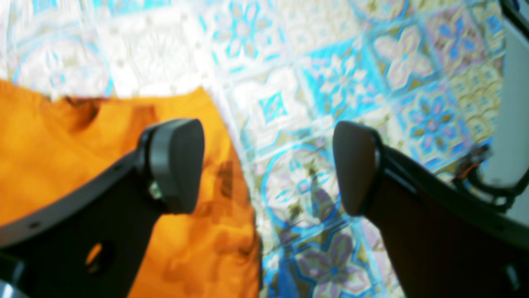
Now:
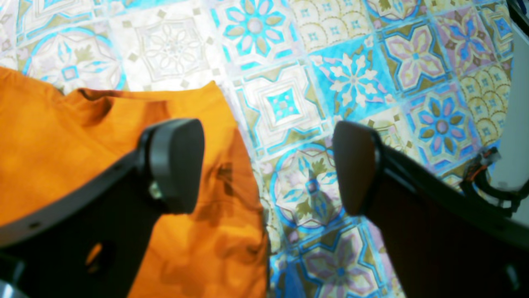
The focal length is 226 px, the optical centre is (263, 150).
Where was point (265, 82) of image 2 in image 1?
[255, 85]
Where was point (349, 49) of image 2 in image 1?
[338, 50]
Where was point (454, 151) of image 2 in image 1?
[445, 149]
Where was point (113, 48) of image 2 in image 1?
[100, 54]
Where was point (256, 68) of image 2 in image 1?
[245, 71]
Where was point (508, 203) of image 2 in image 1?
[503, 199]
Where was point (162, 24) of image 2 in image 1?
[149, 30]
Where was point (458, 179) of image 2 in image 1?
[451, 176]
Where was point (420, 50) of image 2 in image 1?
[408, 51]
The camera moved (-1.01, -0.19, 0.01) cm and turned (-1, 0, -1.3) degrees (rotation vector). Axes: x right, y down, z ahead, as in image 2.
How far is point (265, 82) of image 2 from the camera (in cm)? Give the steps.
Match in image 1: (255, 85)
Lens distortion: small
Corrected for the turn = (255, 85) rotated by (1, 0, 1.3) degrees = (256, 81)
Disparity in x = 256 - 265 = -9 px, too small to triangulate
Depth ≈ 23.6 cm
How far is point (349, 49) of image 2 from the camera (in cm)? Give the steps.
Match in image 1: (338, 50)
Lens distortion: small
Corrected for the turn = (338, 50) rotated by (1, 0, 1.3) degrees = (341, 47)
Disparity in x = 341 - 349 = -8 px, too small to triangulate
Depth ≈ 26.4 cm
